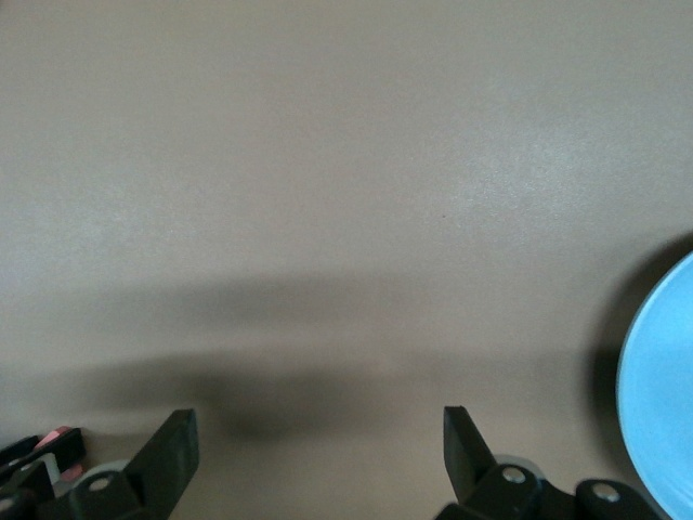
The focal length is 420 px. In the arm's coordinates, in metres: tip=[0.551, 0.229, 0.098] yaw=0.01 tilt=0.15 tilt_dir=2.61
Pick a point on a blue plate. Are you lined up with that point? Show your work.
Blue plate: at (655, 368)
Going straight down, the gripper lands at: (350, 349)
Gap right in the picture ≈ 0.179 m
Gap up in the picture ≈ -0.007 m
Picture right, in the arm's axes = (cos(yaw), sin(yaw)) = (cos(0.01), sin(0.01)) = (1.000, 0.010)
Picture up, in the arm's axes = (-sin(yaw), cos(yaw)) = (-0.010, 1.000)
Move = gap right * picture right + gap up * picture up = 0.179 * (1.000, 0.010) + (-0.007) * (-0.010, 1.000) = (0.179, -0.005) m
Goal = tip + move = (0.551, 0.229) + (0.179, -0.005) = (0.730, 0.224) m
Length of the move = sqrt(0.179^2 + (-0.005)^2) = 0.179 m
Lined up (within 0.02 m)? 0.179 >= 0.02, so no
